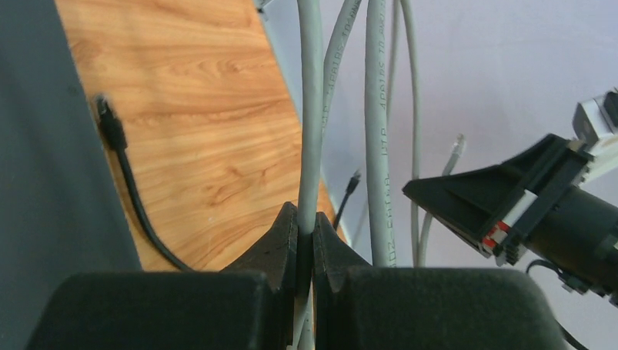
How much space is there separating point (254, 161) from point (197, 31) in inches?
5.77

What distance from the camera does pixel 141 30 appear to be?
291 mm

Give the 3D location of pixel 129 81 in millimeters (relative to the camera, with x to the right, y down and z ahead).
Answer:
(-146, -77, 270)

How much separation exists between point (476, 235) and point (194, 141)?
24.8cm

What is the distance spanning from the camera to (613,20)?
0.31 metres

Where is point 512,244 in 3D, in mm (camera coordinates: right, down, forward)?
(139, 47, 223)

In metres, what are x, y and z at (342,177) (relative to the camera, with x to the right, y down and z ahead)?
(0.049, 0.003, 0.489)

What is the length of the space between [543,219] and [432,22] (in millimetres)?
276

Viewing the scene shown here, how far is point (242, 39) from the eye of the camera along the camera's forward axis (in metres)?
0.40

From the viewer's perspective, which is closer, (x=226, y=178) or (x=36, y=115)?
(x=36, y=115)

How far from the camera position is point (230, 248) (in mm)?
300

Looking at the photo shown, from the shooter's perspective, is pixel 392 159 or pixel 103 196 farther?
pixel 392 159

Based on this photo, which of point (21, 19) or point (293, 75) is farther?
point (293, 75)

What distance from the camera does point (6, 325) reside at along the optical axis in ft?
0.48

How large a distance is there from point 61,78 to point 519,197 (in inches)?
11.86

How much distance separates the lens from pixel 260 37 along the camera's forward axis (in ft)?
1.41

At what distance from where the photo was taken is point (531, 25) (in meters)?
0.35

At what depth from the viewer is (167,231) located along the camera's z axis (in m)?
0.26

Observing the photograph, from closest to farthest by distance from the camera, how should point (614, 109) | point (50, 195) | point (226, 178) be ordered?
point (50, 195) < point (614, 109) < point (226, 178)

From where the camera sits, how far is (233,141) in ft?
1.12

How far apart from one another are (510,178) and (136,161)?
28.7cm

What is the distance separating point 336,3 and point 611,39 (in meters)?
0.31

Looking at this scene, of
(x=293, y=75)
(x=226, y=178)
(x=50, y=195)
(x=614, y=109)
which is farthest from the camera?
(x=293, y=75)
